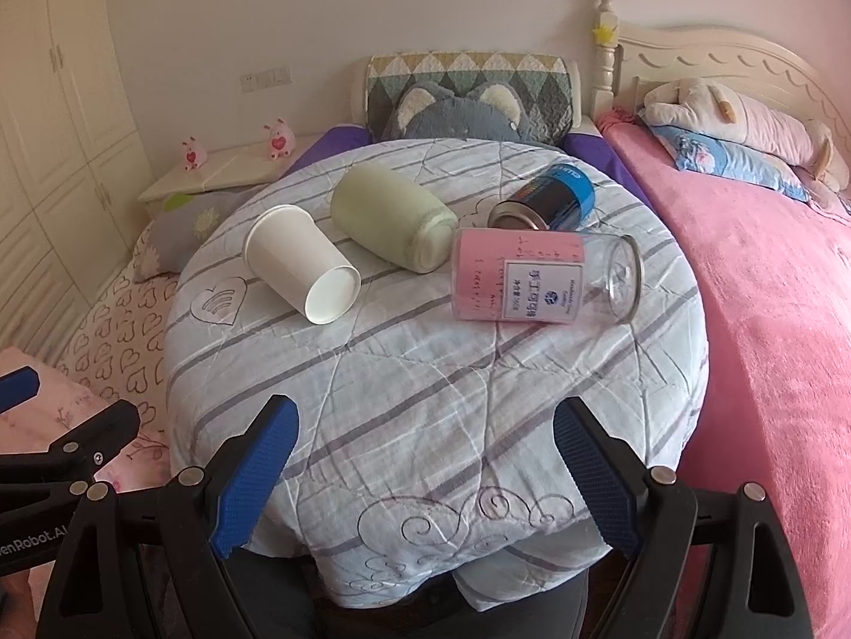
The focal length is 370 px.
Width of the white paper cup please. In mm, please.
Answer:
approx. 58 millimetres
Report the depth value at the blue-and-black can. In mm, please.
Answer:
approx. 296 millimetres
